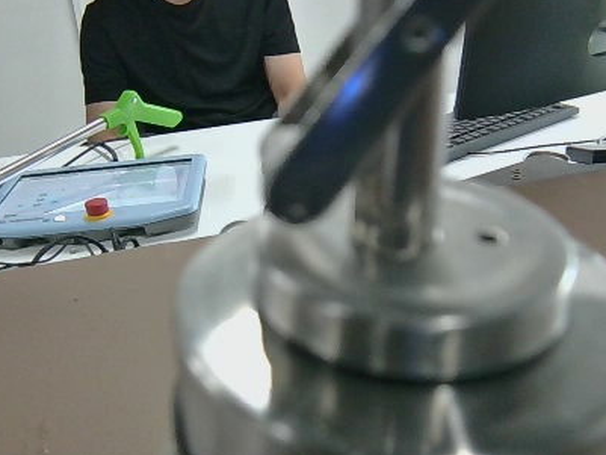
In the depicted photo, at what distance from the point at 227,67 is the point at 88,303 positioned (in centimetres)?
100.6

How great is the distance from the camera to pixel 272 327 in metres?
0.17

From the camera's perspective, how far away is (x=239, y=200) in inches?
38.57

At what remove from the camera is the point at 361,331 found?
15.9 centimetres

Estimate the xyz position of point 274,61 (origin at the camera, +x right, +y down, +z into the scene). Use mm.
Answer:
(-62, -355, 1512)

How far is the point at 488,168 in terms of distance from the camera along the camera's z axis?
1.02 m

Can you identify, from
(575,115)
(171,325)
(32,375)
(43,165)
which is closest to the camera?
(32,375)

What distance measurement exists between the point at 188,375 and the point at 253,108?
1392 millimetres

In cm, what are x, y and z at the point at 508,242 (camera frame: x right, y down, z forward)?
(5.4, 0.4, 18.3)

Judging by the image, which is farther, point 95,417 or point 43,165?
point 43,165

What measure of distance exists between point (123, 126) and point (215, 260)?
97.7 cm

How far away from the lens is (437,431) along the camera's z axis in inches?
6.03

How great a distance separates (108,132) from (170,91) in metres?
0.28

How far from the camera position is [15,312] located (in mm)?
548

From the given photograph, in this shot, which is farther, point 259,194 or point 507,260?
point 259,194

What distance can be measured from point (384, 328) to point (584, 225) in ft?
1.70

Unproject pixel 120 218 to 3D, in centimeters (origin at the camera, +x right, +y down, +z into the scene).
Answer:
(-23.1, -1.1, 88.3)

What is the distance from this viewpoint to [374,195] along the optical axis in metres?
0.17

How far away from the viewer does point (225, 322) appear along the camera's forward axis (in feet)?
0.58

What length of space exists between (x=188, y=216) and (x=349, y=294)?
761mm

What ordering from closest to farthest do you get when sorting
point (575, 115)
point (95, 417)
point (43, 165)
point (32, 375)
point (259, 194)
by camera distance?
point (95, 417) < point (32, 375) < point (259, 194) < point (43, 165) < point (575, 115)

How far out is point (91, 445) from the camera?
0.40 metres

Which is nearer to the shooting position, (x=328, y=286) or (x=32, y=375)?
(x=328, y=286)
